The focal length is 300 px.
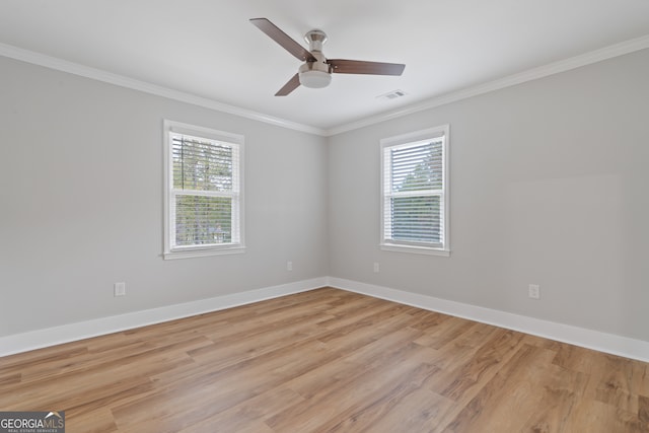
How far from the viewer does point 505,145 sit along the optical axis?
316 centimetres

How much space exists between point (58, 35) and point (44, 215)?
1.50 metres

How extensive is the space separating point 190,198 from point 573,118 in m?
4.02

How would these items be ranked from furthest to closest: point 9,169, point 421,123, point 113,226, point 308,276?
point 308,276
point 421,123
point 113,226
point 9,169

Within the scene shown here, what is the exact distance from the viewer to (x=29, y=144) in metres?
2.64

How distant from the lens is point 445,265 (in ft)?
11.9

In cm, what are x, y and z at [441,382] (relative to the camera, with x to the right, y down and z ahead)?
(81, 115, 210)

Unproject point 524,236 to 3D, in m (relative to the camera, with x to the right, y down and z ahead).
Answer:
(2.00, 0.20, 3.02)

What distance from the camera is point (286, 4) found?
203 cm

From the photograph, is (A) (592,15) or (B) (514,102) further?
(B) (514,102)

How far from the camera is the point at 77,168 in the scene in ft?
9.38

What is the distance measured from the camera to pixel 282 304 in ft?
13.0

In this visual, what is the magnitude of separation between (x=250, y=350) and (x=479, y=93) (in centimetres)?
351

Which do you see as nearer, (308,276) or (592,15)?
(592,15)

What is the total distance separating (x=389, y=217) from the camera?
4262 mm

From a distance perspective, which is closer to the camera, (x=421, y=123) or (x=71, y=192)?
(x=71, y=192)

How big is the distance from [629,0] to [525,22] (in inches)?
22.5

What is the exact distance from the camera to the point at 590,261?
105 inches

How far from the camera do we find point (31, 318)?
2639 millimetres

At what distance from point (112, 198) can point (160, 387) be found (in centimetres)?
197

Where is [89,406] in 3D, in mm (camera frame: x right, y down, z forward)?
(-1428, 1153, 1838)

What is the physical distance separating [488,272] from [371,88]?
93.9 inches

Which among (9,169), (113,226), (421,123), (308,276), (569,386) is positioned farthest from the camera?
(308,276)
